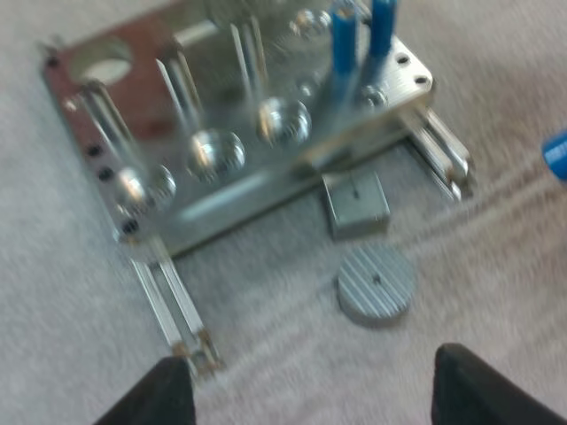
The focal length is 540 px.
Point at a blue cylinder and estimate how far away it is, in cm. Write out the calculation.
Location: (381, 44)
Opposite edges: (371, 28), (393, 29)
Apparent size = sqrt((393 - 371)**2 + (29 - 28)**2) = 22 px
Real size ~ 1.6 cm
Distance = focal length * real size / apparent size = 540 * 1.6 / 22 = 39.3 cm
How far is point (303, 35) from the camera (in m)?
0.409
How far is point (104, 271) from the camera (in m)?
0.394
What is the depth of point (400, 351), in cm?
35.4
